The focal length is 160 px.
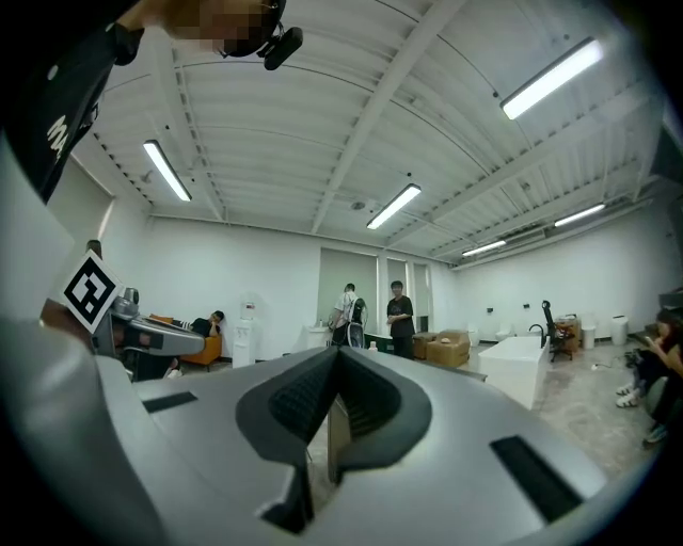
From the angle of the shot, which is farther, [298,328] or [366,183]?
[298,328]

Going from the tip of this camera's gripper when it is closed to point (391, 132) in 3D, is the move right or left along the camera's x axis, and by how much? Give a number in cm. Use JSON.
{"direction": "right", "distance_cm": 48.6}

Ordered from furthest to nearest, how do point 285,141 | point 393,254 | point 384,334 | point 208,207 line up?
point 393,254
point 384,334
point 208,207
point 285,141

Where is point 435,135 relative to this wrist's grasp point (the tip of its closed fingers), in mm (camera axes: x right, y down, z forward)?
(957, -1433, 1122)

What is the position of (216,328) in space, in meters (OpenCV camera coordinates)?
(-2.090, 0.964, 2.173)

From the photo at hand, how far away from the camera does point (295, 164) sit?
5.715 ft

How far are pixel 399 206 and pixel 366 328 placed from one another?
263.4cm

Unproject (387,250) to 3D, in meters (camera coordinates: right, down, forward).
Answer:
(1.150, -0.527, 4.034)

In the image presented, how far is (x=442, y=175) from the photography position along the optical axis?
1.743 m

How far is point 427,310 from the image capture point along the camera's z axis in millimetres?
4103

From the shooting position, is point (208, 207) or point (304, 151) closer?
point (304, 151)

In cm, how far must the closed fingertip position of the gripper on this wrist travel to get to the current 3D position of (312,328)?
271.3

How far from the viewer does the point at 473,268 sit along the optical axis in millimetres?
3951

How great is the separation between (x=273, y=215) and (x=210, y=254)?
143.2cm

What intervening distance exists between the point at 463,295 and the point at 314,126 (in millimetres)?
5366

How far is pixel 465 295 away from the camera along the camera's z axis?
4.119m

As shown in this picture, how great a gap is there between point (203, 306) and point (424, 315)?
5041 mm

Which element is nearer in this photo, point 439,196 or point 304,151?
point 304,151

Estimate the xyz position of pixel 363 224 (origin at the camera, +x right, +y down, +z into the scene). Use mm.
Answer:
(410, -931, 3170)

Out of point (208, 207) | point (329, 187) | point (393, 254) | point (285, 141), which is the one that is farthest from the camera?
point (393, 254)

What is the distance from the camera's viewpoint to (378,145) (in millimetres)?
1454

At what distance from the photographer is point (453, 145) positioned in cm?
128.5

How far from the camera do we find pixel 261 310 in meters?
2.697

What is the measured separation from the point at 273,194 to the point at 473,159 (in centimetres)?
279.6

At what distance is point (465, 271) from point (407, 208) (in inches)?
128.13

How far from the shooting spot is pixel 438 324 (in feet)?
12.889

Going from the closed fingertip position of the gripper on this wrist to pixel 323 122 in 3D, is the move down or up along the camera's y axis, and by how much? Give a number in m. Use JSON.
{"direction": "up", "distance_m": 1.472}
